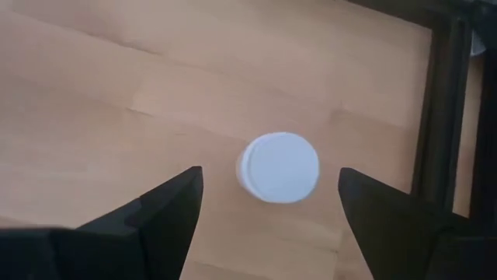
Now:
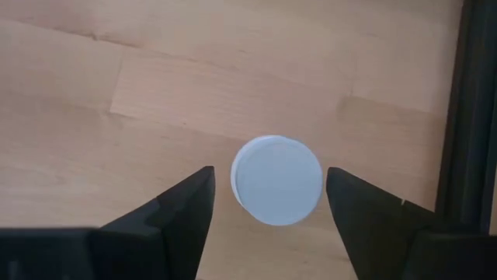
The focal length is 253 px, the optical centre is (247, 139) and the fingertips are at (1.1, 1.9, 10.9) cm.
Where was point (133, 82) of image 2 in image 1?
[153, 85]
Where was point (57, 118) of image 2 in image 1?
[83, 112]
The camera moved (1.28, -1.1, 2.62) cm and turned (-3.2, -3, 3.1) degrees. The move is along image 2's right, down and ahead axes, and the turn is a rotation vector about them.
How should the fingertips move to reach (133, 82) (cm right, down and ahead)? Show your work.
In image 1: (153, 85)
Lens distortion: small
Without the rotation = (153, 85) rotated by (3.2, 3, -3.1) degrees = (164, 76)
Shift in x = 164 - 133 = 31 px
Pixels from centre = 164 - 247 = -83 px
Depth = (focal length × move right - pixels from centre × move ahead) / shift = (253 × 1.28 - (-83) × 2.62) / 31 = (323.84 - (-217.46)) / 31 = 541.3 / 31 = 17.5 cm
Right of the camera = (x - centre x) × depth / focal length = (133 - 247) × 17.5 / 253 = -7.9 cm
Down from the camera = (y - centre y) × depth / focal length = (82 - 139) × 17.5 / 253 = -3.9 cm
From the fingertips = (right, down, depth) - fingertips = (-7.9, -3.9, 17.5) - (1.1, 1.9, 10.9) = (-9.0, -5.8, 6.6) cm
Would closing now pinch that exact spot? no
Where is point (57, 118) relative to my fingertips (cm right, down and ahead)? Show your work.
In image 1: (83, 112)
Lens distortion: small
Without the rotation = (83, 112) rotated by (3.2, 3, -3.1) degrees = (99, 107)
Shift in x = 99 - 57 = 42 px
Pixels from centre = 99 - 247 = -148 px
Depth = (focal length × move right - pixels from centre × move ahead) / shift = (253 × 1.28 - (-148) × 2.62) / 42 = (323.84 - (-387.76)) / 42 = 711.6 / 42 = 16.9 cm
Right of the camera ≈ -12.9 cm
Down from the camera ≈ -1.4 cm
From the fingertips = (right, down, depth) - fingertips = (-12.9, -1.4, 16.9) - (1.1, 1.9, 10.9) = (-14.0, -3.3, 6.0) cm
Would closing now pinch that exact spot? no
